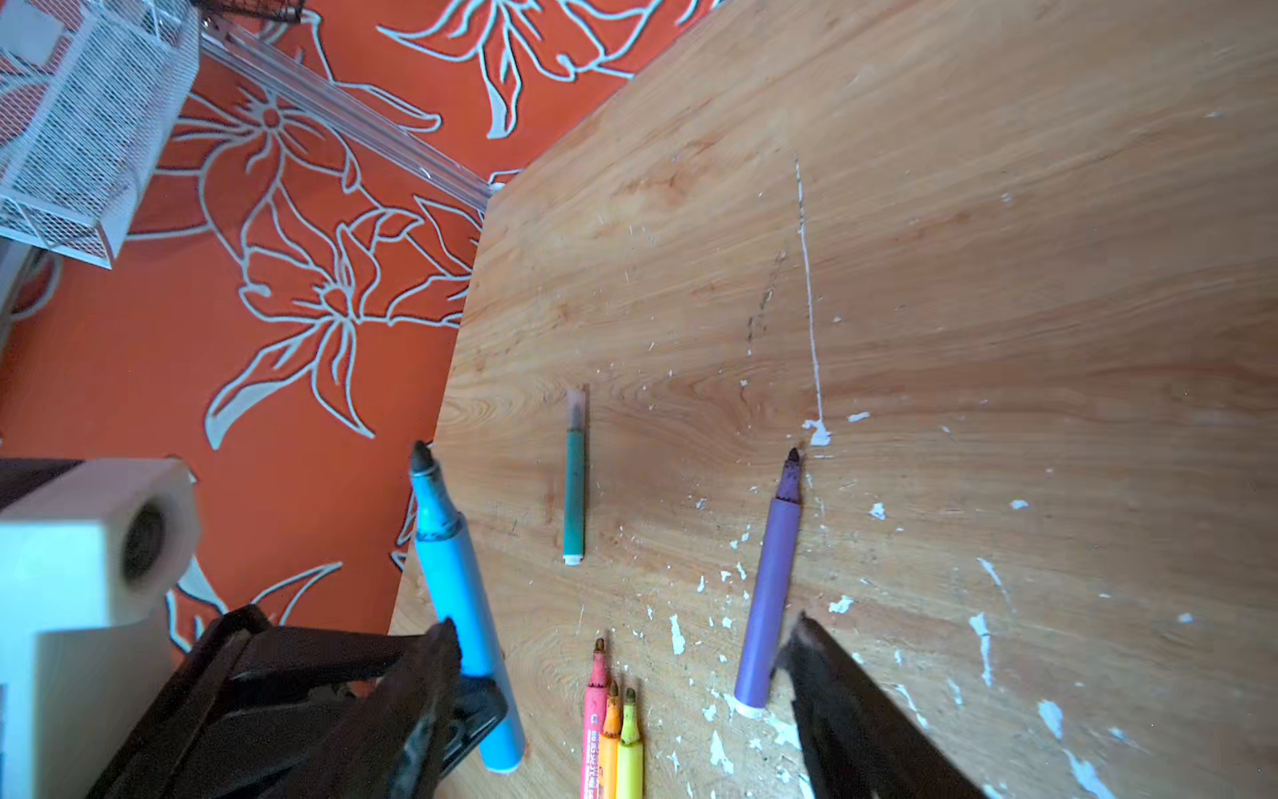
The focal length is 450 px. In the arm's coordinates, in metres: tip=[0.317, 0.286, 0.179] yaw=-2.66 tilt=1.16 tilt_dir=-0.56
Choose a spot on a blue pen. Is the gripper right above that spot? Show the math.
Blue pen: at (446, 550)
Spot straight below the gripper: (900, 625)
Gap right in the image ≈ -0.055 m
Gap up in the image ≈ 0.021 m
Image right, in the arm's axes = (cos(yaw), sin(yaw)) = (cos(-2.66), sin(-2.66)) = (-0.886, -0.463)
Image up, in the arm's axes = (-sin(yaw), cos(yaw)) = (0.463, -0.886)
Move = gap right * image right + gap up * image up = -0.055 * (-0.886, -0.463) + 0.021 * (0.463, -0.886) = (0.058, 0.007) m
Goal = tip + move = (0.317, 0.286) + (0.058, 0.007) = (0.375, 0.293) m
Distance to move = sqrt(0.058^2 + 0.007^2) = 0.058 m
Lined up (within 0.02 m)? 0.058 >= 0.02, so no
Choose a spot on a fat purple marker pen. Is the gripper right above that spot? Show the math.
Fat purple marker pen: at (787, 511)
Spot straight below the gripper: (900, 625)
Gap right in the image ≈ -0.037 m
Gap up in the image ≈ 0.049 m
Image right, in the arm's axes = (cos(yaw), sin(yaw)) = (cos(-2.66), sin(-2.66)) = (-0.886, -0.463)
Image up, in the arm's axes = (-sin(yaw), cos(yaw)) = (0.463, -0.886)
Move = gap right * image right + gap up * image up = -0.037 * (-0.886, -0.463) + 0.049 * (0.463, -0.886) = (0.055, -0.026) m
Goal = tip + move = (0.317, 0.286) + (0.055, -0.026) = (0.372, 0.260) m
Distance to move = sqrt(0.055^2 + (-0.026)^2) = 0.061 m
Lined up (within 0.02 m)? 0.061 >= 0.02, so no
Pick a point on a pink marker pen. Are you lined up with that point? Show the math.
Pink marker pen: at (596, 692)
Spot straight below the gripper: (900, 625)
Gap right in the image ≈ -0.183 m
Gap up in the image ≈ -0.037 m
Image right, in the arm's axes = (cos(yaw), sin(yaw)) = (cos(-2.66), sin(-2.66)) = (-0.886, -0.463)
Image up, in the arm's axes = (-sin(yaw), cos(yaw)) = (0.463, -0.886)
Move = gap right * image right + gap up * image up = -0.183 * (-0.886, -0.463) + (-0.037) * (0.463, -0.886) = (0.145, 0.118) m
Goal = tip + move = (0.317, 0.286) + (0.145, 0.118) = (0.462, 0.404) m
Distance to move = sqrt(0.145^2 + 0.118^2) = 0.187 m
Lined up (within 0.02 m)? 0.187 >= 0.02, so no
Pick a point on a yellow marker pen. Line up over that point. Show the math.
Yellow marker pen: at (632, 747)
Spot straight below the gripper: (900, 625)
Gap right in the image ≈ -0.155 m
Gap up in the image ≈ -0.060 m
Image right, in the arm's axes = (cos(yaw), sin(yaw)) = (cos(-2.66), sin(-2.66)) = (-0.886, -0.463)
Image up, in the arm's axes = (-sin(yaw), cos(yaw)) = (0.463, -0.886)
Move = gap right * image right + gap up * image up = -0.155 * (-0.886, -0.463) + (-0.060) * (0.463, -0.886) = (0.110, 0.125) m
Goal = tip + move = (0.317, 0.286) + (0.110, 0.125) = (0.427, 0.411) m
Distance to move = sqrt(0.110^2 + 0.125^2) = 0.167 m
Lined up already (within 0.02 m)? 0.167 >= 0.02, so no
